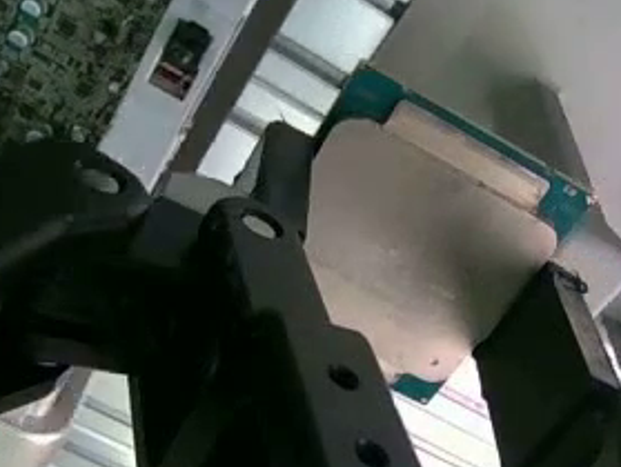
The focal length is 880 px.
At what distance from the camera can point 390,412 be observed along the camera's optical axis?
8.4cm

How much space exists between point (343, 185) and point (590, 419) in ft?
0.168

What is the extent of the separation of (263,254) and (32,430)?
0.704 feet

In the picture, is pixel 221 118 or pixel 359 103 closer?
pixel 359 103

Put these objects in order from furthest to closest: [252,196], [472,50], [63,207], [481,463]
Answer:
[481,463]
[472,50]
[252,196]
[63,207]

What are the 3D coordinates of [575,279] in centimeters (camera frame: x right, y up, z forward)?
(4.5, -0.8, 14.7)

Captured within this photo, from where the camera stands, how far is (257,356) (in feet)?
0.290

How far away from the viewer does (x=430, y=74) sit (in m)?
0.386

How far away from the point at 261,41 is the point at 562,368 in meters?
0.269

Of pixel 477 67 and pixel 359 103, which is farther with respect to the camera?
pixel 477 67

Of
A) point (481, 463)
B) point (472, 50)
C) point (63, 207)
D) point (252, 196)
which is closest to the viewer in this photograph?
point (63, 207)

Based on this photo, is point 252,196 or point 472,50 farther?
point 472,50

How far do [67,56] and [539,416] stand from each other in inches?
12.01

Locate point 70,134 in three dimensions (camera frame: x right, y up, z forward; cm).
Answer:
(-10.6, 4.3, 39.8)

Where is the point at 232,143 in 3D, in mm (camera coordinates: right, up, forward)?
(-36, 42, 415)

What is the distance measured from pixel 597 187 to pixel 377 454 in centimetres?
35.1

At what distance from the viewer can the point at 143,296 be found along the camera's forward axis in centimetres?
10.5

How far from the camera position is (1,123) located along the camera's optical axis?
0.396 metres

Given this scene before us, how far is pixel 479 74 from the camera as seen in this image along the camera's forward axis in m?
0.384

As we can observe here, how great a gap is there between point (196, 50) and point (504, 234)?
107 mm

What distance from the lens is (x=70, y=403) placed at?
303 millimetres

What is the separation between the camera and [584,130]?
1.281 ft

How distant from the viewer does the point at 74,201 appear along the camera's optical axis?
0.327 ft
